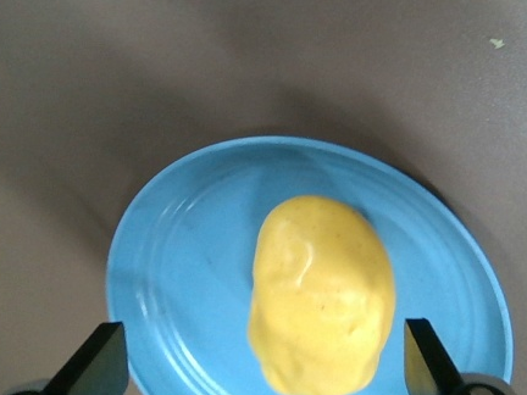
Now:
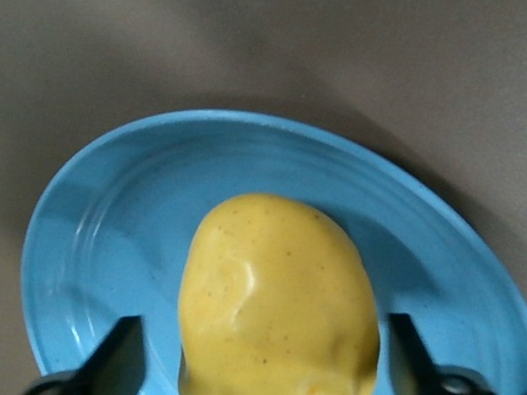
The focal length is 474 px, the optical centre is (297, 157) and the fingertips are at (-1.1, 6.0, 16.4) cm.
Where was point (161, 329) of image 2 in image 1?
[213, 302]
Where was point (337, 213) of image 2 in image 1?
[362, 210]
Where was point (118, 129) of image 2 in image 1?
[193, 153]
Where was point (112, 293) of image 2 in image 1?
[175, 275]
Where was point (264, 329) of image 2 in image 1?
[323, 285]
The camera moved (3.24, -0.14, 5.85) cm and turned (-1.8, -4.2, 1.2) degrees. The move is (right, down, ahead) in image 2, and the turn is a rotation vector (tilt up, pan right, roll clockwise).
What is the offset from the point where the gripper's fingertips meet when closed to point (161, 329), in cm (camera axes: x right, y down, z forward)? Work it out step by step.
Same point in image 1: (213, 302)
Lens distortion: small
Corrected for the turn = (213, 302) rotated by (1.8, 4.2, -1.2) degrees = (252, 286)
Parallax in x = 252 - 161 = 91 px
Pixels from centre = 252 - 297 = -45 px
Depth = (focal length * move right - pixels from centre * move ahead) / parallax = (474 * 3.24 - (-45) * 5.85) / 91 = (1535.76 - (-263.25)) / 91 = 1799.01 / 91 = 19.8 cm
Right of the camera = (x - centre x) * depth / focal length = (161 - 297) * 19.8 / 474 = -5.7 cm
Down from the camera = (y - centre y) * depth / focal length = (329 - 157) * 19.8 / 474 = 7.2 cm
Offset = (right, down, depth) - fingertips = (-5.7, 7.2, 19.8) - (-1.1, 6.0, 16.4) = (-4.6, 1.2, 3.4) cm
Would the fingertips close on that exact spot? no
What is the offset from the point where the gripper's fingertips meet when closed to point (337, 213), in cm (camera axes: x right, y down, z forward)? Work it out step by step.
Same point in image 1: (362, 210)
Lens distortion: small
Corrected for the turn = (362, 210) rotated by (1.8, 4.2, -1.2) degrees = (399, 194)
Parallax in x = 399 - 337 = 62 px
Pixels from centre = 399 - 297 = 102 px
Depth = (focal length * move right - pixels from centre * move ahead) / parallax = (474 * 3.24 - 102 * 5.85) / 62 = (1535.76 - 596.7) / 62 = 939.06 / 62 = 15.1 cm
Right of the camera = (x - centre x) * depth / focal length = (337 - 297) * 15.1 / 474 = 1.3 cm
Down from the camera = (y - centre y) * depth / focal length = (213 - 157) * 15.1 / 474 = 1.8 cm
Offset = (right, down, depth) - fingertips = (1.3, 1.8, 15.1) - (-1.1, 6.0, 16.4) = (2.4, -4.2, -1.3) cm
Would the fingertips close on that exact spot? no
